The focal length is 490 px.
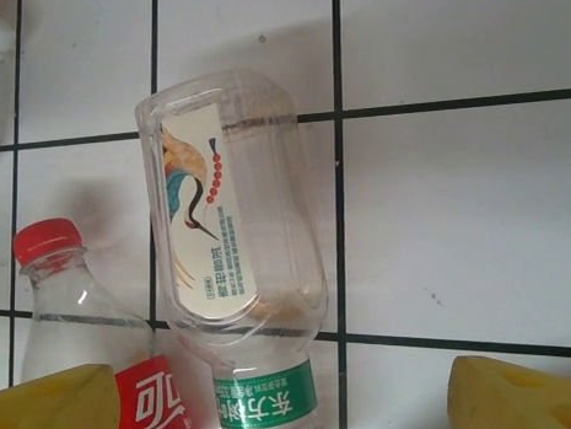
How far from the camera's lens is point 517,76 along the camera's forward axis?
19.7 centimetres

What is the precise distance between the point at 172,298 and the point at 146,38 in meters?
0.15

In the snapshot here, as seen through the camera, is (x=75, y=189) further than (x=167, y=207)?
Yes

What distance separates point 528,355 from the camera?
193mm

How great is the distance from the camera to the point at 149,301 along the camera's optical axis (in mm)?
252

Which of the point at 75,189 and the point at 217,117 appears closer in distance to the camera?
the point at 217,117

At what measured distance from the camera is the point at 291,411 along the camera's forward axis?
180 millimetres

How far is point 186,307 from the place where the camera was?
179mm

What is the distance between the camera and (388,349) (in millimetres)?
211

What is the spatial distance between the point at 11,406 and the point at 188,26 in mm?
219

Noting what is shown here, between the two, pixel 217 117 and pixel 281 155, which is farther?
pixel 281 155

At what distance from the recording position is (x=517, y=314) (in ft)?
0.64

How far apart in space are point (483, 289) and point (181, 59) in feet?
0.60

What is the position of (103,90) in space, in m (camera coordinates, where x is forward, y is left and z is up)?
(0.267, 0.102, 0.069)

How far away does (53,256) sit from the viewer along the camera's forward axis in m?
0.23

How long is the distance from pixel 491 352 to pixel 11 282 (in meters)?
0.26

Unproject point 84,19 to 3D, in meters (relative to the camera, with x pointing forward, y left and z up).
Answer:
(0.273, 0.116, 0.113)

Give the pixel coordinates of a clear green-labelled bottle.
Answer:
(233, 214)
